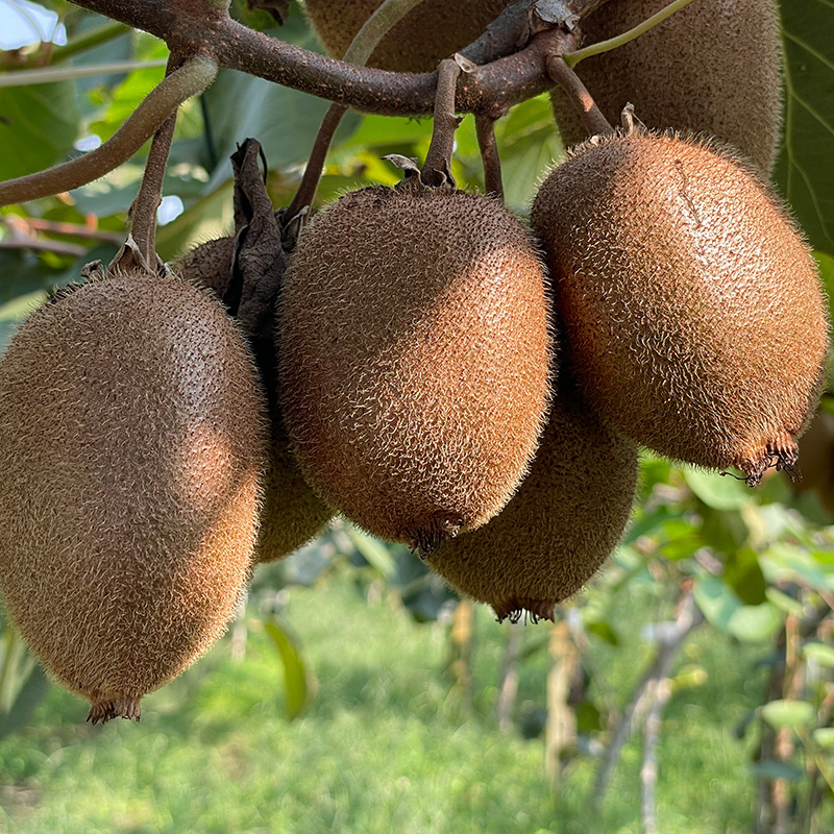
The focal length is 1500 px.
Straight-line distance, the fruit stalk near <443, 126> to the fruit calyx remnant near <115, 710>: 5 in.
The camera's distance to the fruit stalk near <443, 126> comes out to 12 in.
The estimated depth of pixel <242, 180> from the camera is 13 in.
Measured from the camera, pixel <407, 54> sits behind the kiwifruit near <413, 358> by 3 in.
The distance from pixel <407, 54> to the kiwifruit near <413, 358> is 4 in.
The distance from the camera to the fruit calyx remnant near <115, 710> is 11 in.
From the viewpoint of this photo, pixel <517, 295> is 11 in away.
